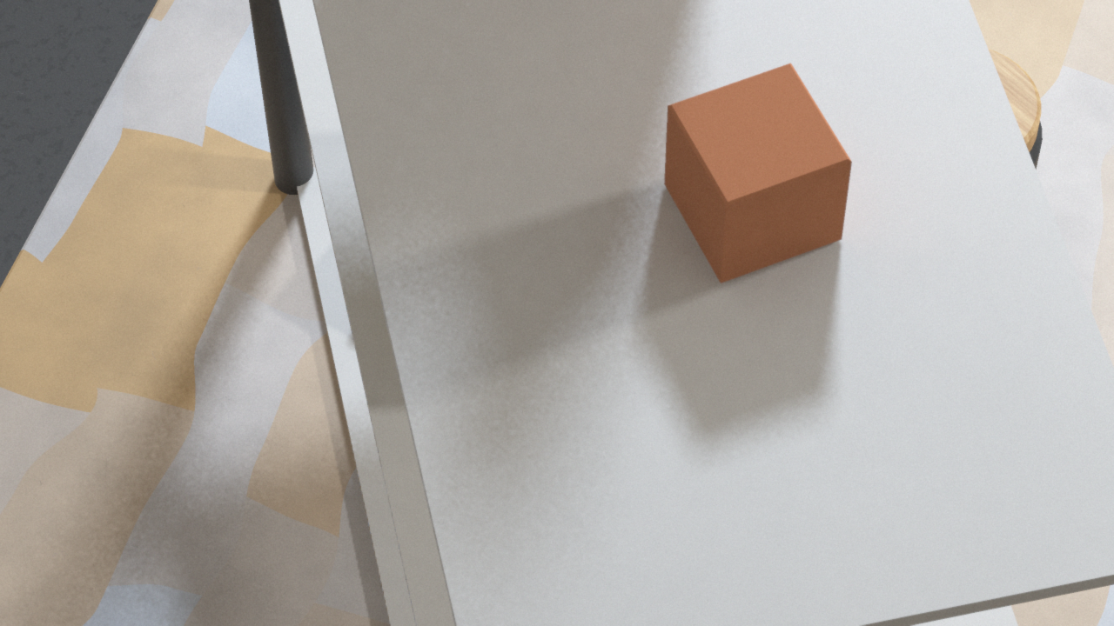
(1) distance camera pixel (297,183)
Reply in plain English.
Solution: Maybe 1.34 m.
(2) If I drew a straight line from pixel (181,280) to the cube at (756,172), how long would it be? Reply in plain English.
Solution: Estimated: 0.54 m.
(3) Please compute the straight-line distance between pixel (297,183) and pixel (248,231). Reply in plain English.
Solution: They're about 0.03 m apart.
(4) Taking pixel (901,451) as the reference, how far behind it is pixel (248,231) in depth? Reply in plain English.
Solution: Around 0.51 m deeper.
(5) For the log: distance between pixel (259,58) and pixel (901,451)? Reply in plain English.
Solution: Looks like 0.52 m.
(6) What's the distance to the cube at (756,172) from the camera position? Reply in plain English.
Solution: 0.83 m, roughly.
